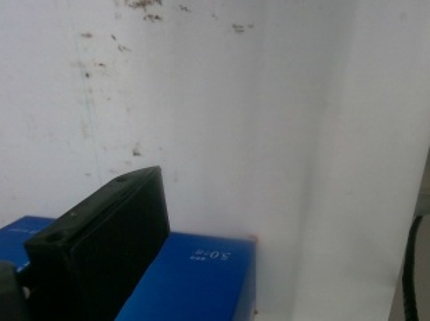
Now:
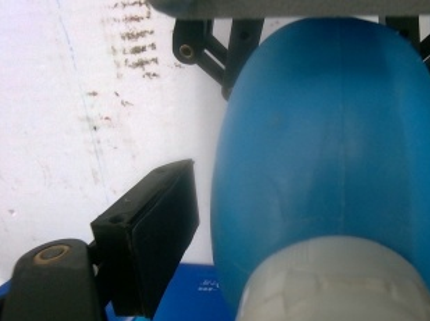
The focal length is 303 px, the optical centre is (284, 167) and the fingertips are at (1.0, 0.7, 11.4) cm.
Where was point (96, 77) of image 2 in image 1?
[92, 16]
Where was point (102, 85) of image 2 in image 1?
[98, 26]
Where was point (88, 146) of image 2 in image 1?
[78, 96]
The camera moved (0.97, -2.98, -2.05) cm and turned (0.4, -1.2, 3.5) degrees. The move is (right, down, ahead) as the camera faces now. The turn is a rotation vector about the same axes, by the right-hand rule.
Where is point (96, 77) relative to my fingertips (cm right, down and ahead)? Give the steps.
Match in image 1: (92, 16)
Lens distortion: small
With the camera's turn undone = (92, 16) rotated by (-0.4, 1.2, -3.5) degrees = (93, 32)
Parallax in y = 32 - 77 = -45 px
Pixels from centre = 32 - 167 = -135 px
Depth = (focal length * move down - pixels from centre * move ahead) / parallax = (303 * (-2.98) - (-135) * (-2.05)) / (-45) = (-902.94 - 276.75) / (-45) = -1179.69 / (-45) = 26.2 cm
Right of the camera: about -16.4 cm
Down from the camera: about -7.9 cm
From the fingertips = (right, down, depth) - fingertips = (-16.4, -7.9, 26.2) - (1.0, 0.7, 11.4) = (-17.4, -8.6, 14.8) cm
If I closed now, would that point be between the fingertips? no
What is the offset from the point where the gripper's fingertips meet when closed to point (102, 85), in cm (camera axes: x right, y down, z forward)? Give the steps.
Match in image 1: (98, 26)
Lens distortion: small
With the camera's turn undone = (98, 26) rotated by (-0.4, 1.2, -3.5) degrees = (99, 42)
Parallax in y = 42 - 85 = -43 px
Pixels from centre = 42 - 167 = -125 px
Depth = (focal length * move down - pixels from centre * move ahead) / parallax = (303 * (-2.98) - (-125) * (-2.05)) / (-43) = (-902.94 - 256.25) / (-43) = -1159.19 / (-43) = 27.0 cm
Right of the camera: about -16.4 cm
Down from the camera: about -7.4 cm
From the fingertips = (right, down, depth) - fingertips = (-16.4, -7.4, 27.0) - (1.0, 0.7, 11.4) = (-17.4, -8.1, 15.6) cm
If I closed now, would that point be between the fingertips? no
